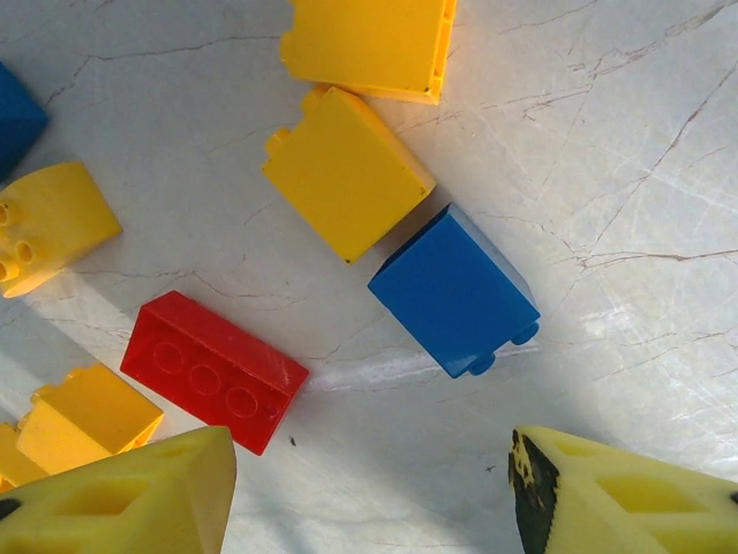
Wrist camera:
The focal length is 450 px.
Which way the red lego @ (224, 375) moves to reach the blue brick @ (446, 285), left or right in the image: right.
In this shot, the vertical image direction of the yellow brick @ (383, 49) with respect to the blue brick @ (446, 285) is up.
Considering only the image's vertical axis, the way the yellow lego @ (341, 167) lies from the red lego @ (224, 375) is up.
